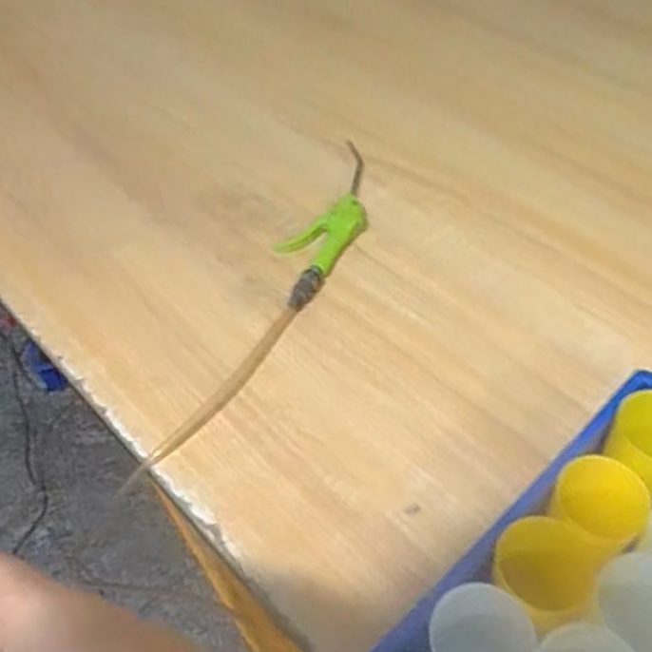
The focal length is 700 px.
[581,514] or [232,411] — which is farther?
[232,411]

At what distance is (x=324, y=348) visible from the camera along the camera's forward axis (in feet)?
2.335

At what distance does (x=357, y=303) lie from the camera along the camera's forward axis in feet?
2.429

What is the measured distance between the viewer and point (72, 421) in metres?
1.592

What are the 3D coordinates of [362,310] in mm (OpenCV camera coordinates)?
(39, -17, 737)

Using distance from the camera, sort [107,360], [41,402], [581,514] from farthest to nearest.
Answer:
[41,402]
[107,360]
[581,514]

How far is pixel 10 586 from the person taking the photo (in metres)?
0.249

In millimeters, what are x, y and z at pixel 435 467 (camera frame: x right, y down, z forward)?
(99, 127, 627)

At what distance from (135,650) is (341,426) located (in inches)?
16.97

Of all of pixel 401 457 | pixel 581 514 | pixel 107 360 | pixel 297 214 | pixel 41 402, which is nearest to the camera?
pixel 581 514

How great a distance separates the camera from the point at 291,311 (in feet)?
2.389

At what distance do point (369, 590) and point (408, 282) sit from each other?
329 millimetres

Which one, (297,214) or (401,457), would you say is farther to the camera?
(297,214)

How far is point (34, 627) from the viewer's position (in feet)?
0.778

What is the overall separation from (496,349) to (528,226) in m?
0.172

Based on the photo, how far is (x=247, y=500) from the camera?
2.014ft

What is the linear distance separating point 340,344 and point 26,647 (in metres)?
0.504

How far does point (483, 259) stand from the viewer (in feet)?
2.510

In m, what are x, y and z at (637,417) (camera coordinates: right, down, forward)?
(0.237, 0.070, 0.531)

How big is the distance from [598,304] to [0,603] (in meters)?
0.639

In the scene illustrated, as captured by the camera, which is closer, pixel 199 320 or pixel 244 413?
pixel 244 413

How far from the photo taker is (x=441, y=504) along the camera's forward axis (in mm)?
604

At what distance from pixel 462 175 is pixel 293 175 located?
0.222 m
